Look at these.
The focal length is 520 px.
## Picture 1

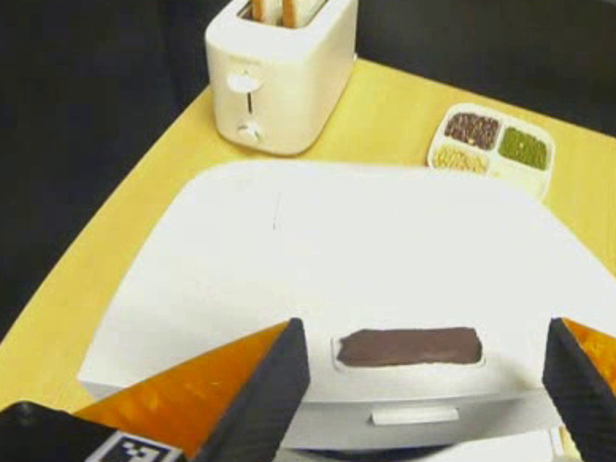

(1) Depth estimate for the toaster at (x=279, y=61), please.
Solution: 17.9in
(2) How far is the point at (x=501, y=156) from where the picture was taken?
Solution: 22.6in
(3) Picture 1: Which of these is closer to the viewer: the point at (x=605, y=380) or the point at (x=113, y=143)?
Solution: the point at (x=605, y=380)
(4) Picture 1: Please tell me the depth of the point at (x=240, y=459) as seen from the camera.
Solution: 4.2in
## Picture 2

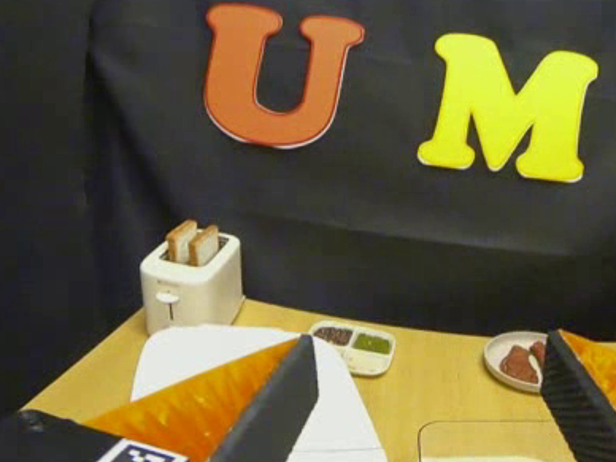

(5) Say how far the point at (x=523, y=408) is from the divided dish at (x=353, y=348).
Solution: 12.0in
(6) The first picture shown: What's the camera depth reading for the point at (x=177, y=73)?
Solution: 35.2in
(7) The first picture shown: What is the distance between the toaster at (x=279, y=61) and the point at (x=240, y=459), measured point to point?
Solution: 16.6in
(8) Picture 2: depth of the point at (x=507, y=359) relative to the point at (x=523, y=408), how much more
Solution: 4.5in
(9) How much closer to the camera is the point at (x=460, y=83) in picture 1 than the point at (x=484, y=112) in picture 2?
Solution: 6.8in
